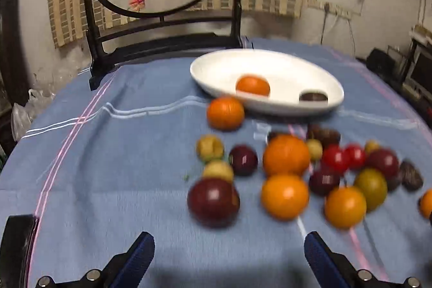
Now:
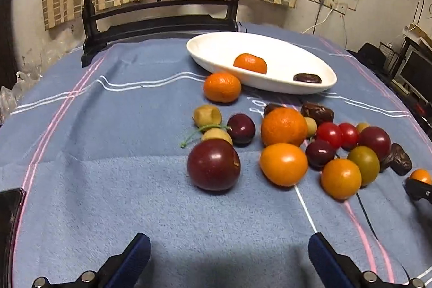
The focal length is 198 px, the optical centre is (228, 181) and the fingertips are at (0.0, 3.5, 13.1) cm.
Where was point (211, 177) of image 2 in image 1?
[211, 214]
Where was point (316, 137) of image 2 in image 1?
[322, 161]
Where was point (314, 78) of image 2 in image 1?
[320, 96]
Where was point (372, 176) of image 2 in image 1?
[379, 200]
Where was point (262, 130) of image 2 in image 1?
[264, 160]
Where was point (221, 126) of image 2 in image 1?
[224, 158]
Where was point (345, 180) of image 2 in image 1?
[347, 211]
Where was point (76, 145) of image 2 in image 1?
[85, 176]
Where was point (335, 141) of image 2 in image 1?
[341, 166]
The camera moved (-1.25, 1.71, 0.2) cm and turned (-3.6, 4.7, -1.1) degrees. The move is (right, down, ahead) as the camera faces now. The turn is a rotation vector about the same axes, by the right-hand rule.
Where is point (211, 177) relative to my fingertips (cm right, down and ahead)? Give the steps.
Same point in image 1: (211, 214)
Lens distortion: small
Corrected for the turn = (211, 214) rotated by (3.6, -4.7, 1.1) degrees = (194, 201)
Parallax in y = 201 - 177 = 24 px
Pixels from centre = 201 - 181 = 20 px
Depth = (focal length × move down - pixels from centre × move ahead) / parallax = (198 × 1.71 - 20 × 0.2) / 24 = (338.58 - 4) / 24 = 334.58 / 24 = 13.9 cm
Right of the camera = (x - centre x) × depth / focal length = (211 - 228) × 13.9 / 198 = -1.2 cm
Down from the camera = (y - centre y) × depth / focal length = (177 - 181) × 13.9 / 198 = -0.3 cm
Offset = (right, down, depth) - fingertips = (-1.2, -0.3, 13.9) - (0.0, 3.5, 13.1) = (-1.2, -3.8, 0.8) cm
Is that point where the fingertips would close? no
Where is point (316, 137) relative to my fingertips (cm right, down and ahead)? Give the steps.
Same point in image 1: (322, 161)
Lens distortion: too large to triangulate
Estimated depth ≈ 19.3 cm
Right of the camera ≈ 9.4 cm
Down from the camera ≈ -4.7 cm
Offset = (right, down, depth) - fingertips = (9.4, -4.7, 19.3) - (0.0, 3.5, 13.1) = (9.4, -8.2, 6.2) cm
Is that point where the fingertips would close? no
